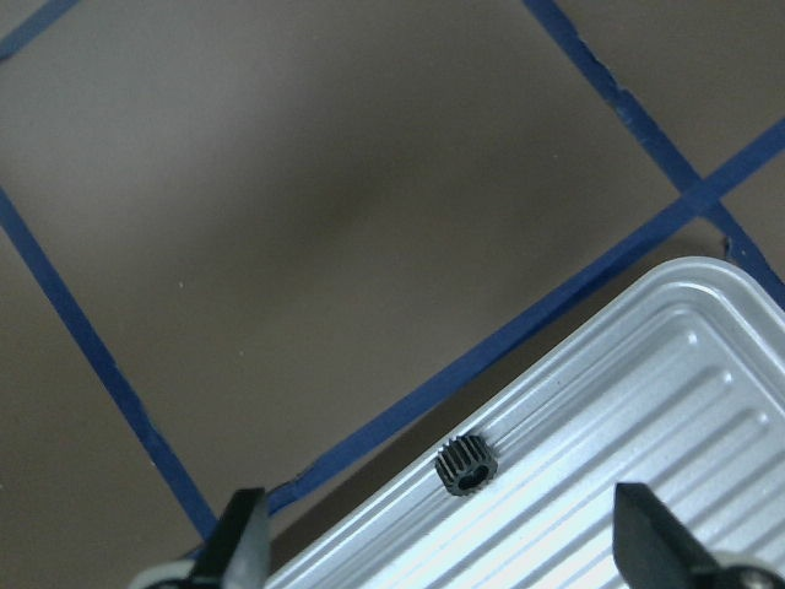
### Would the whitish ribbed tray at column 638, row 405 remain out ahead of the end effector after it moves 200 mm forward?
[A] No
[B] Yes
[A]

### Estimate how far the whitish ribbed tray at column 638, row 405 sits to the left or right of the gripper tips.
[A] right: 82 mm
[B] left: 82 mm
[A]

